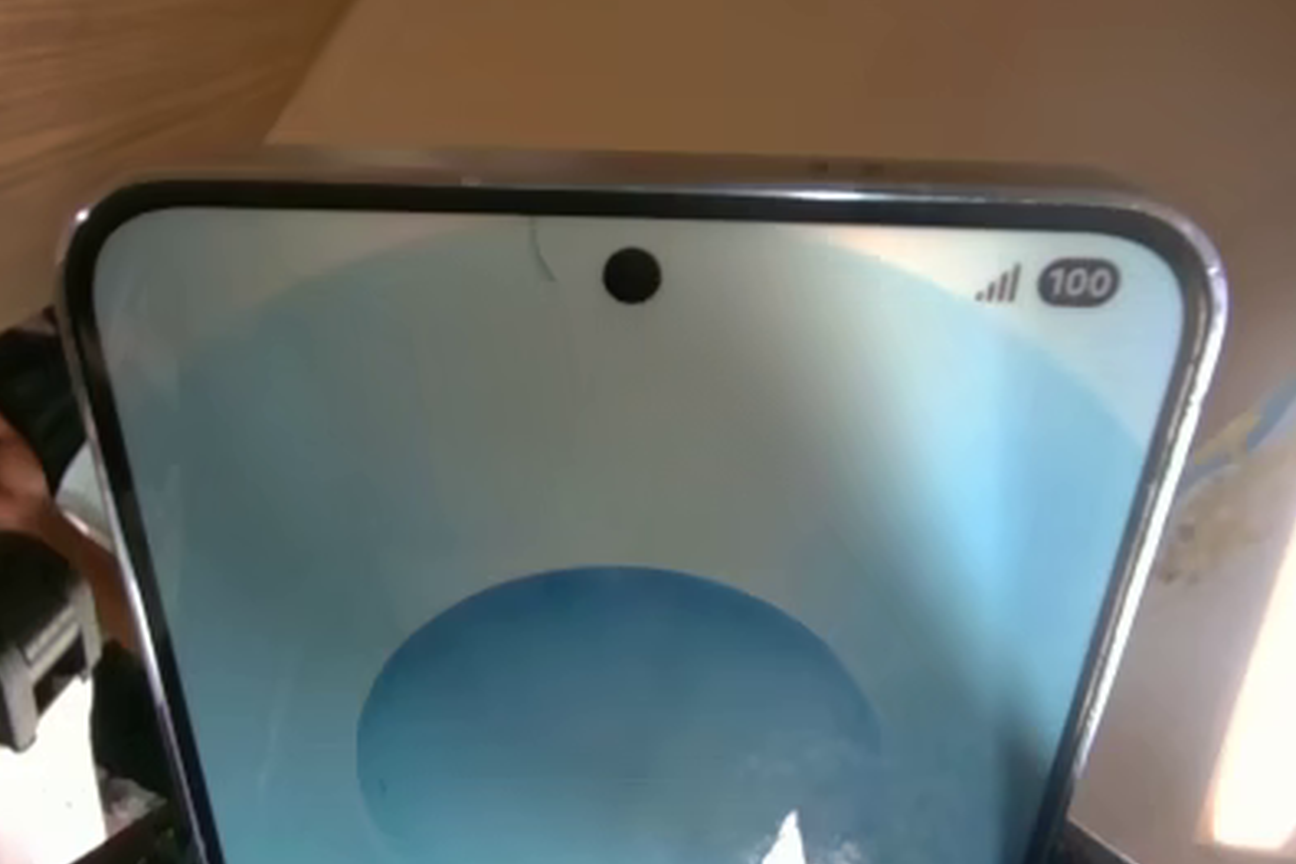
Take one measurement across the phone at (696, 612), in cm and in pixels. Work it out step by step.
Actual size ≈ 6.9 cm
Edges: (139, 612), (1130, 612)
Apparent size = 1130 − 139 = 991 px
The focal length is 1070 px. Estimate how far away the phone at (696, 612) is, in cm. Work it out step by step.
Depth = focal length × actual size / apparent size = 1070 × 6.9 / 991 = 7.5 cm
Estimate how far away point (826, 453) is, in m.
0.07
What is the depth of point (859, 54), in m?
0.81
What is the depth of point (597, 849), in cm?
8.3
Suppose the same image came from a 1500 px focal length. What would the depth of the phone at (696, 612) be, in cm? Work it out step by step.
Depth = focal length × actual size / apparent size = 1500 × 6.9 / 991 = 10.4 cm
